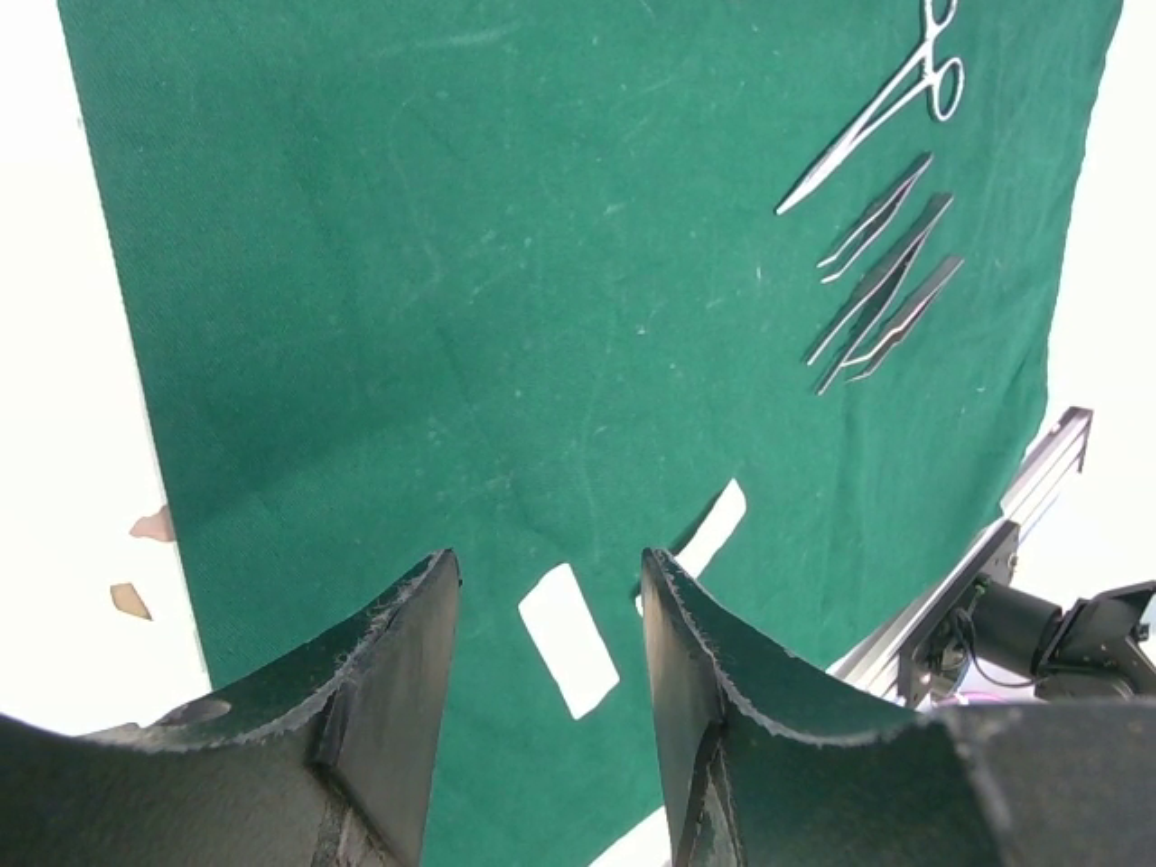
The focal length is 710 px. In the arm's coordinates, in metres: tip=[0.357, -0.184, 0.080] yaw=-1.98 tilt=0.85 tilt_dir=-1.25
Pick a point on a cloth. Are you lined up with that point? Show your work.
Cloth: at (472, 293)
Going straight down, the gripper lands at: (404, 470)
Error right in the picture ≈ 0.024 m
Error up in the picture ≈ 0.047 m
Picture right, in the arm's axes = (cos(yaw), sin(yaw)) = (cos(-1.98), sin(-1.98)) = (-0.398, -0.917)
Picture up, in the arm's axes = (-sin(yaw), cos(yaw)) = (0.917, -0.398)
Move = error right · picture right + error up · picture up = 0.024 · (-0.398, -0.917) + 0.047 · (0.917, -0.398) = (0.034, -0.041) m
New position = tip + move = (0.357, -0.184) + (0.034, -0.041) = (0.391, -0.225) m
Distance to move = √(0.034² + (-0.041)²) = 0.053 m
Lined up (within 0.02 m)? 0.053 ≥ 0.02, so no
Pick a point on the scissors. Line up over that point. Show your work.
Scissors: at (922, 58)
Going straight down, the gripper lands at: (404, 470)
Error right in the picture ≈ 0.272 m
Error up in the picture ≈ 0.137 m
Picture right, in the arm's axes = (cos(yaw), sin(yaw)) = (cos(-1.98), sin(-1.98)) = (-0.398, -0.917)
Picture up, in the arm's axes = (-sin(yaw), cos(yaw)) = (0.917, -0.398)
Move = error right · picture right + error up · picture up = 0.272 · (-0.398, -0.917) + 0.137 · (0.917, -0.398) = (0.017, -0.304) m
New position = tip + move = (0.357, -0.184) + (0.017, -0.304) = (0.374, -0.488) m
Distance to move = √(0.017² + (-0.304)²) = 0.304 m
Lined up to begin with (within 0.02 m)? 0.304 ≥ 0.02, so no
